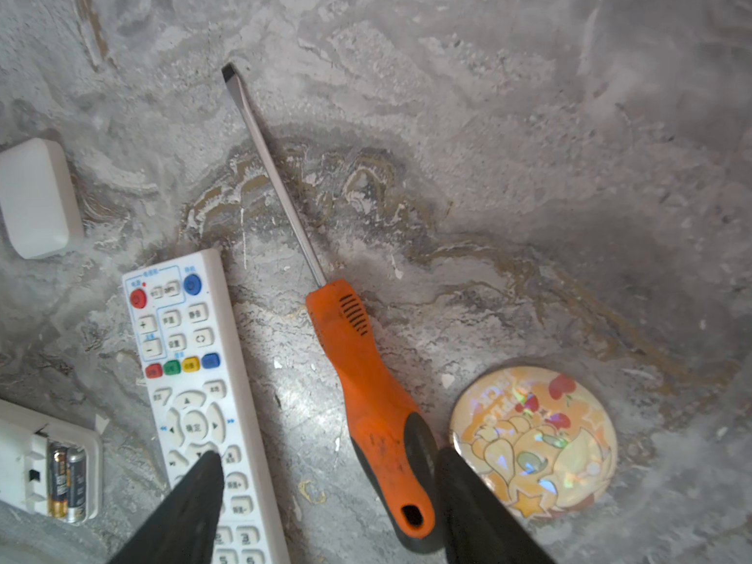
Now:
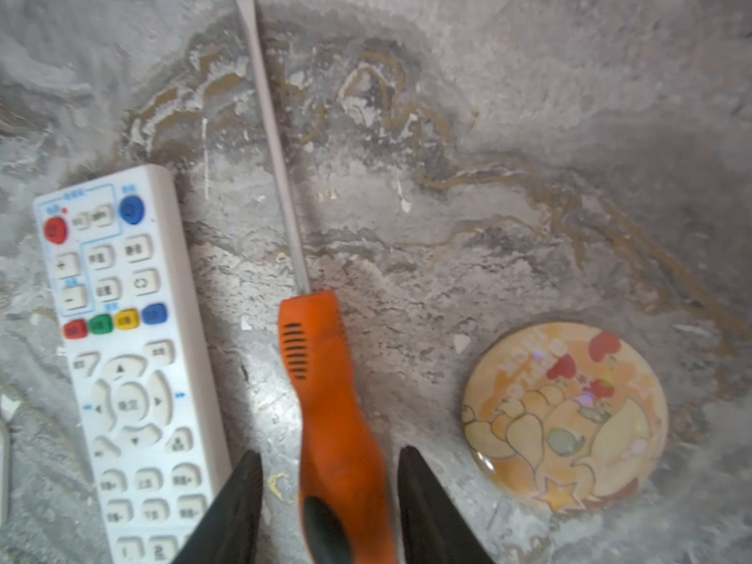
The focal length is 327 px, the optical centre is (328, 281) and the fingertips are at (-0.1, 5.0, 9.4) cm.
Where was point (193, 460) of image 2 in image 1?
[241, 470]
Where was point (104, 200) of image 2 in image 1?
[172, 277]
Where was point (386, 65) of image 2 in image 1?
[379, 167]
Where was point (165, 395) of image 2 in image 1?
[220, 421]
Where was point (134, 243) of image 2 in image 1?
[194, 310]
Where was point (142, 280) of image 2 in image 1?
[201, 336]
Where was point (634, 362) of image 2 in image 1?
[587, 400]
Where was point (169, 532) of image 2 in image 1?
[225, 523]
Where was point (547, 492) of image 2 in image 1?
[519, 502]
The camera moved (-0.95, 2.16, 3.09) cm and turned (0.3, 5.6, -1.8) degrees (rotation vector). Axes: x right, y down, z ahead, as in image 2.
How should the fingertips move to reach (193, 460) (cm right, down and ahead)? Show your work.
In image 1: (241, 470)
Lens distortion: small, but non-square pixels can throw off triangulation
Depth by eye ≈ 11.0 cm
Right of the camera ≈ -4.5 cm
Down from the camera ≈ 5.6 cm
From the fingertips = (right, down, depth) - fingertips = (-4.5, 5.6, 11.0) - (-0.1, 5.0, 9.4) = (-4.4, 0.6, 1.6) cm
Between the fingers? maybe
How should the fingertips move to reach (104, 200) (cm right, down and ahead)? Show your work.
In image 1: (172, 277)
Lens distortion: small
Without the rotation = (172, 277) rotated by (-0.3, -5.6, 1.8) degrees = (131, 273)
Disparity in y = 273 - 200 = 73 px
Pixels from centre = 273 - 281 = -8 px
Depth = (focal length * move down - pixels from centre * move ahead) / disparity = (327 * 2.16 - (-8) * 3.09) / 73 = (706.32 - (-24.72)) / 73 = 731.04 / 73 = 10.0 cm
Right of the camera ≈ -6.8 cm
Down from the camera ≈ -2.3 cm
From the fingertips = (right, down, depth) - fingertips = (-6.8, -2.3, 10.0) - (-0.1, 5.0, 9.4) = (-6.7, -7.3, 0.6) cm
Between the fingers? no
